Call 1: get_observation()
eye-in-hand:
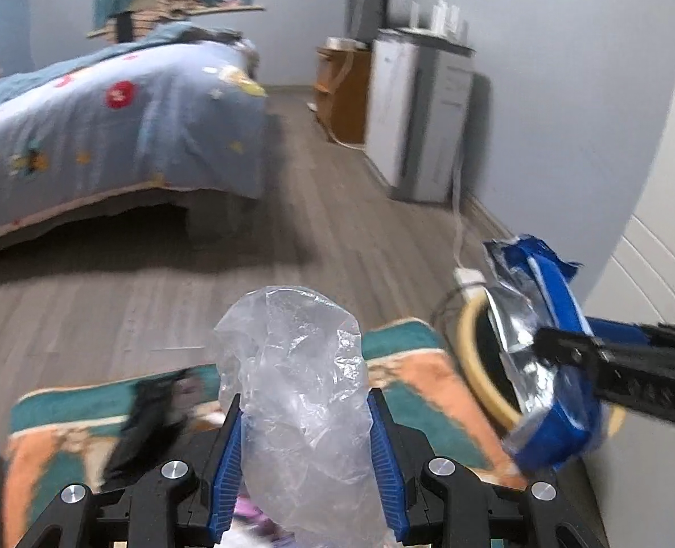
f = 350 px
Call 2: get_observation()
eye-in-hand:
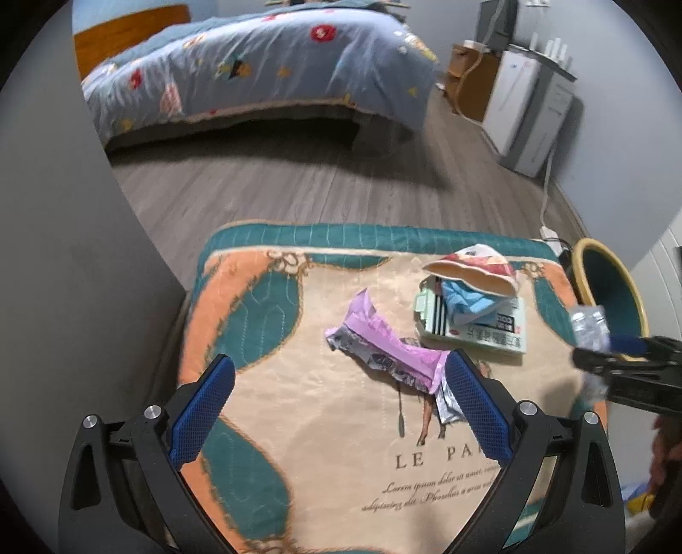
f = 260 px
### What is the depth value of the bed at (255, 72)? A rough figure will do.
62 cm

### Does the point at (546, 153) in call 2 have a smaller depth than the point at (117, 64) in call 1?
no

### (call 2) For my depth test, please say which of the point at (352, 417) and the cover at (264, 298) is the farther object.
the cover at (264, 298)

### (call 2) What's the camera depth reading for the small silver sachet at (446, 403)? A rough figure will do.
21 cm

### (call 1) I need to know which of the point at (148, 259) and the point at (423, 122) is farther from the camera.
the point at (423, 122)

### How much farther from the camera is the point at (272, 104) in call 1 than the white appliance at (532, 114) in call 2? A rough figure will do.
171 cm

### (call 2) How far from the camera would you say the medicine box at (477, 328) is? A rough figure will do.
24 cm

